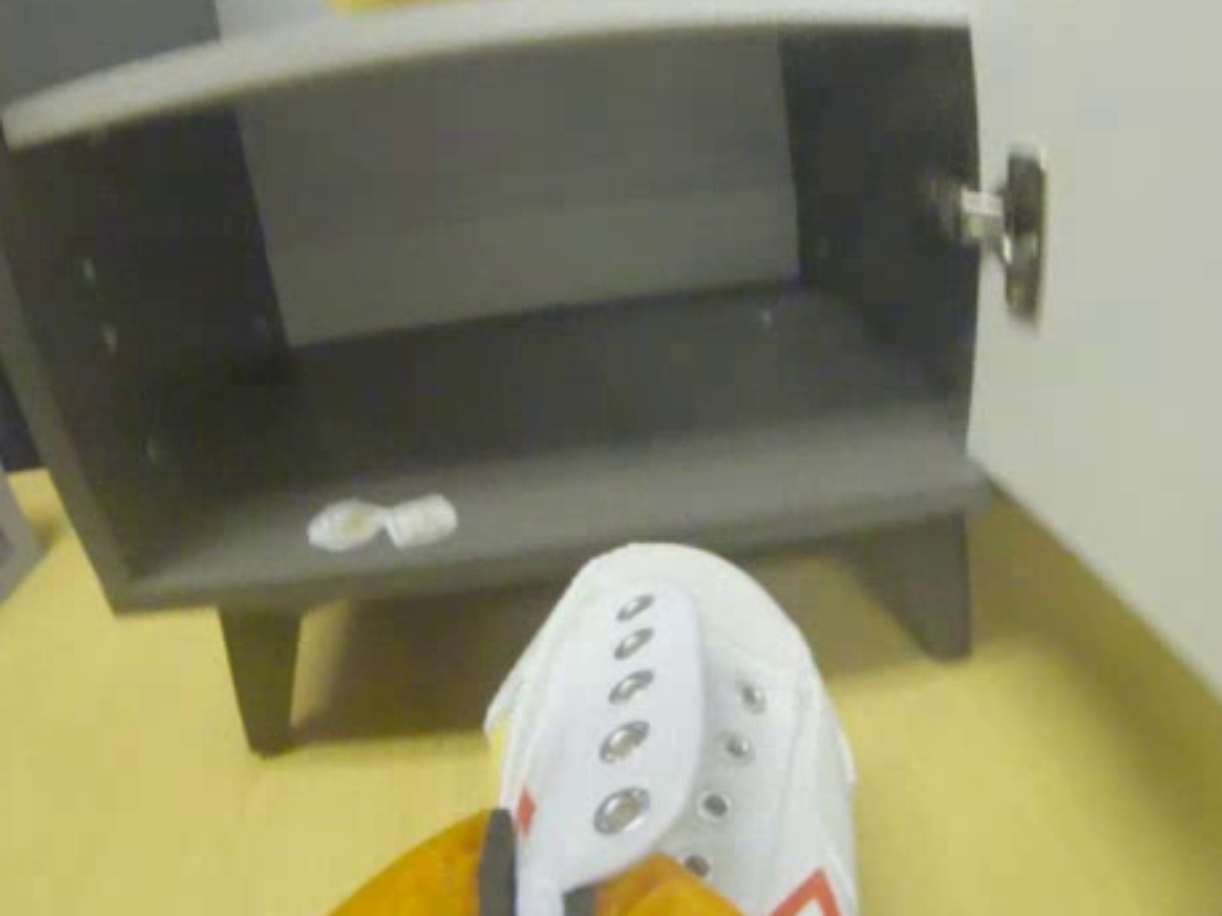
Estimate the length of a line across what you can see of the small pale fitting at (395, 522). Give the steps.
Actual span ~ 6.1 cm
Edges: (306, 529), (455, 519)
Apparent span = sqrt((455 - 306)**2 + (529 - 519)**2) = 149 px
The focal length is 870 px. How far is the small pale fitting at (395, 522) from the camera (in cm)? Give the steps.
Distance = focal length * actual span / apparent span = 870 * 6.1 / 149 = 35.6 cm
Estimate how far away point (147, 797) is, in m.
0.367
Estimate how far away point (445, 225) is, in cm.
53.4
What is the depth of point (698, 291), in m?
0.566
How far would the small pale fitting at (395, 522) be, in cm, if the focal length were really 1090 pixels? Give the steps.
Distance = focal length * actual span / apparent span = 1090 * 6.1 / 149 = 44.6 cm
